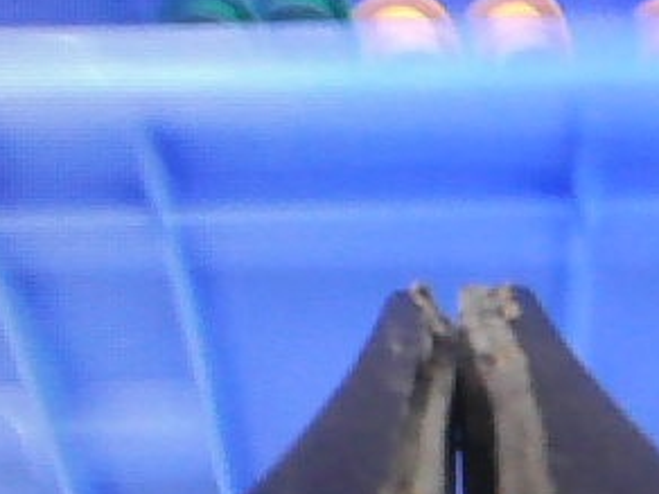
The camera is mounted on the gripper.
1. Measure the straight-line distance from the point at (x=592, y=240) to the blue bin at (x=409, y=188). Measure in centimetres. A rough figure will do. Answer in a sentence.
The real-world distance between the point at (x=592, y=240) and the blue bin at (x=409, y=188) is approximately 3 cm.
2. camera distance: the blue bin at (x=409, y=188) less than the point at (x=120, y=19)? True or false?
True
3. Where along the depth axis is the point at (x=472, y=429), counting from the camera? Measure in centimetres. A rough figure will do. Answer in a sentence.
The point at (x=472, y=429) appears at a camera distance of 11 cm.
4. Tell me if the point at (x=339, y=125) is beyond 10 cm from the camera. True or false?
True
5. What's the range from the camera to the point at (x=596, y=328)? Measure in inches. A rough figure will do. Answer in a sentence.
The z-distance from the camera to the point at (x=596, y=328) is 7 in.
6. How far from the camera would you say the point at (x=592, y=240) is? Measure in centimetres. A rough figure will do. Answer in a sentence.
The range from the camera to the point at (x=592, y=240) is 17 cm.
